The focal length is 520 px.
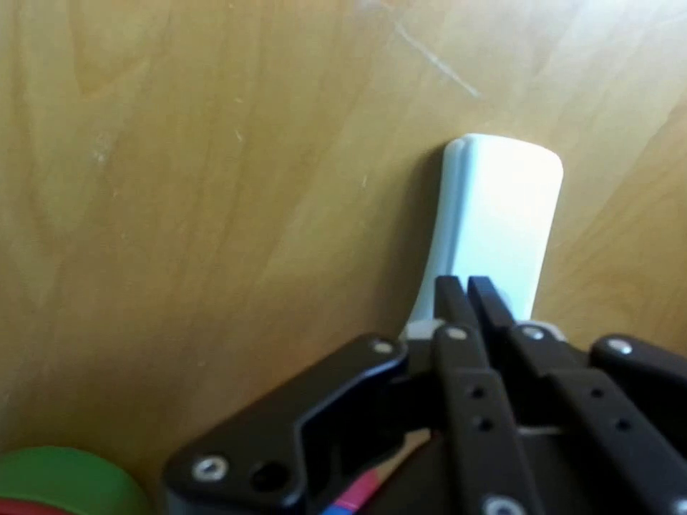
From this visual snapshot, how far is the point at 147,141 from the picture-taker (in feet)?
0.724

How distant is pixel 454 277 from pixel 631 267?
0.445 ft

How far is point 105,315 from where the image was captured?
0.245 metres

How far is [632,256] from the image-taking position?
24.7 cm

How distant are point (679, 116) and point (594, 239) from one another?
6.4 cm

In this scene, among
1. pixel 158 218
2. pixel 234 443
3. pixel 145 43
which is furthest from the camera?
pixel 158 218

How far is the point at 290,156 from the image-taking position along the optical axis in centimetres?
22.5

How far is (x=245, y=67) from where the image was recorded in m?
0.213

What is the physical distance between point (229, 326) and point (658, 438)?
7.75 inches

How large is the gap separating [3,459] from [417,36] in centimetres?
26.7

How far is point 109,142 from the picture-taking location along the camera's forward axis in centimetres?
22.1

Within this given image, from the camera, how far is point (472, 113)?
0.222m

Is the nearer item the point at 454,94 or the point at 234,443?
the point at 234,443

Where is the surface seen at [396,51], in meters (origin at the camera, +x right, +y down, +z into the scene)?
(0.022, -0.084, 0.213)

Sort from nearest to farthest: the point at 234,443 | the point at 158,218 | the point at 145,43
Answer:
1. the point at 234,443
2. the point at 145,43
3. the point at 158,218

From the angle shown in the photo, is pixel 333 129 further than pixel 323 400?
Yes

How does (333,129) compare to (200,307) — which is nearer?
(333,129)

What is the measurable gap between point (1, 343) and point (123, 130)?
0.117 metres

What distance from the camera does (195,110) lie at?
0.218 m

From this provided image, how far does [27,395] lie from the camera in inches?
10.12

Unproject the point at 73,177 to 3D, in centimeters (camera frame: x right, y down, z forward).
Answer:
(-11.2, -3.4, 22.5)

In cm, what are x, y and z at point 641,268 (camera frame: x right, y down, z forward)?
(14.5, 0.5, 24.9)

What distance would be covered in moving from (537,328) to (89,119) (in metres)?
0.190
